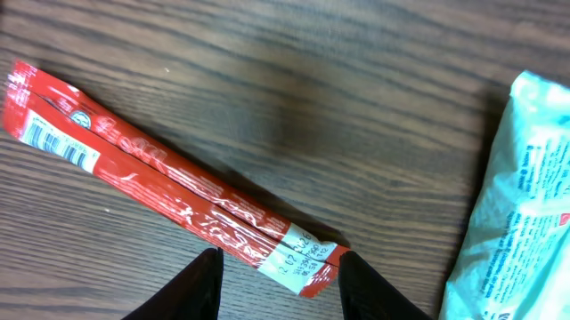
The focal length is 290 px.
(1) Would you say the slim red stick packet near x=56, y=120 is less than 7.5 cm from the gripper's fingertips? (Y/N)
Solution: N
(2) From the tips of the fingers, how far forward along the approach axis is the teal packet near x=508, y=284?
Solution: 1.1 cm
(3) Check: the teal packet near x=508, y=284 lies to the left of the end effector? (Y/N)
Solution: N
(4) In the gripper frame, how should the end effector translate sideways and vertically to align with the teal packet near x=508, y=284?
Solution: 9.0 cm right / 2.2 cm down
